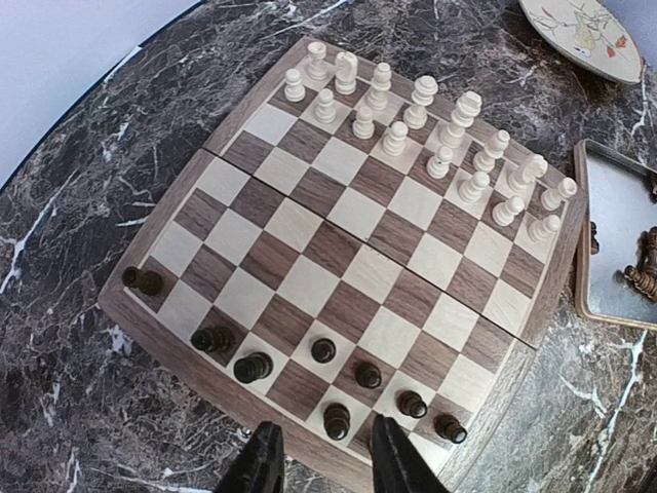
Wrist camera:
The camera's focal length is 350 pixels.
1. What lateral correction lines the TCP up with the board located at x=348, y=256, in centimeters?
right 1.5
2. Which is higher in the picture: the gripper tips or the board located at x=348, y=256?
the board located at x=348, y=256
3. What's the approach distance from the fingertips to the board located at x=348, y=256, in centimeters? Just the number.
14.4
